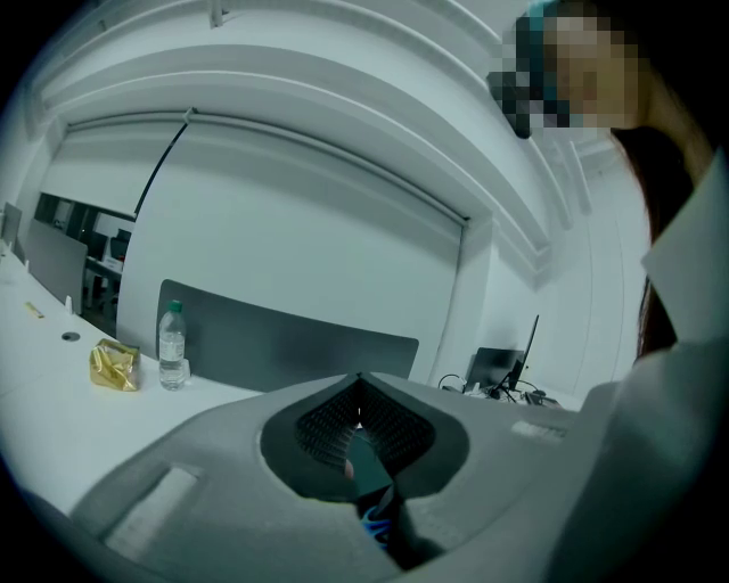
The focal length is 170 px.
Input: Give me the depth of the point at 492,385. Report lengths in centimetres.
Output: Looks like 86.7 cm.
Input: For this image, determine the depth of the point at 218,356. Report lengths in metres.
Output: I'd estimate 0.372 m.
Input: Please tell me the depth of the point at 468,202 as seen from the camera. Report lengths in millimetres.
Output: Estimated at 875 mm.
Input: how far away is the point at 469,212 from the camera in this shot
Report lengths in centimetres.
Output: That's 95.8 cm.
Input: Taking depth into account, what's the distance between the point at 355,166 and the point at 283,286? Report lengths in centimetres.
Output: That's roughly 69.2 cm.
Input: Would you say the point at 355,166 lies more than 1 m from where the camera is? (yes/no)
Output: No.
